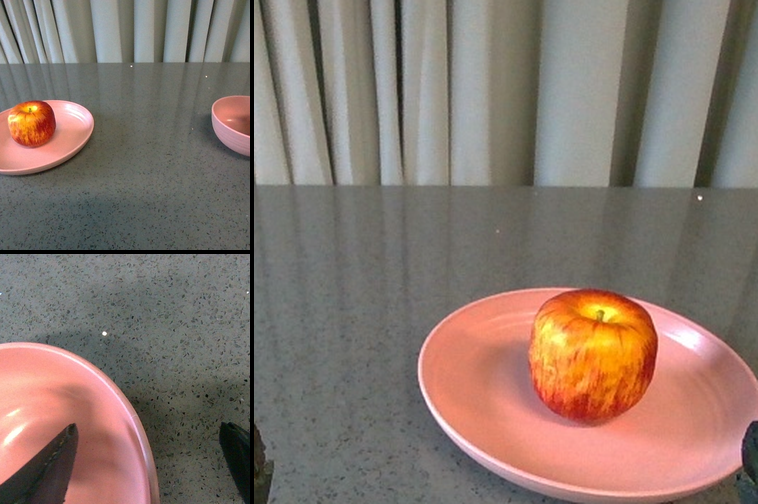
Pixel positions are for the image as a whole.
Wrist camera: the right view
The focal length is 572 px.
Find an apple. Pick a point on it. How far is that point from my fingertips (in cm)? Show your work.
Where the fingertips would meet: at (491, 431), depth ≈ 10.2 cm
Apple: at (591, 356), depth ≈ 28.9 cm
Forward = object depth - fingertip depth = 28.9 - 10.2 = 18.7 cm
Right of the fingertips ≈ 6.7 cm
Down from the fingertips ≈ 0.2 cm
Straight-line distance = √(forward² + right² + down²) = √(18.7² + 6.7² + 0.2²) = 19.9 cm
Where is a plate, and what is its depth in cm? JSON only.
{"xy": [484, 403], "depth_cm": 34.0}
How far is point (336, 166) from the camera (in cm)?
71.7
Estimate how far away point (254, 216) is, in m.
0.629
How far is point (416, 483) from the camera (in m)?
0.290
